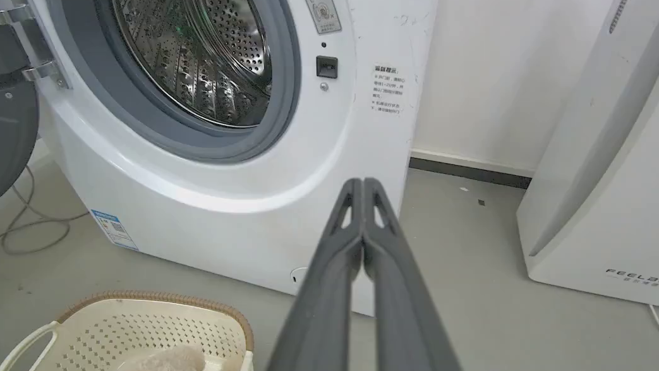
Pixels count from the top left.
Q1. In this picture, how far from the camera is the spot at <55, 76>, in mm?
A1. Roughly 462 mm.

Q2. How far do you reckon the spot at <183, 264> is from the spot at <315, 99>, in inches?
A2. It comes to 21.7 in.

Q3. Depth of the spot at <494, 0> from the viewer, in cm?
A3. Roughly 62.6 cm.

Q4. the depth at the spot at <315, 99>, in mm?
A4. 355 mm, roughly.

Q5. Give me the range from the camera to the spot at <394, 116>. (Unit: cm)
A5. The camera is 31.3 cm from the spot at <394, 116>.

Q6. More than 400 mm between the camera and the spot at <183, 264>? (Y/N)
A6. Y

